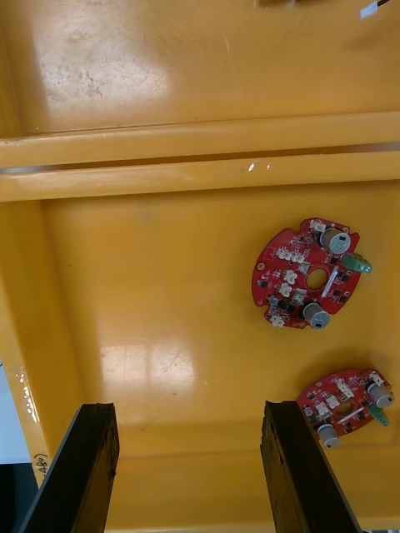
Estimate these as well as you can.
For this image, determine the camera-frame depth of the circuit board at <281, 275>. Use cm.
Approximately 25.0cm.
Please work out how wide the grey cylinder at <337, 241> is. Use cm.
It measures about 2.0cm.
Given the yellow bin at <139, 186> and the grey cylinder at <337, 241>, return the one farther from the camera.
I'd go with the grey cylinder.
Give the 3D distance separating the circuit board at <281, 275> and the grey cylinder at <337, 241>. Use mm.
Around 47mm.
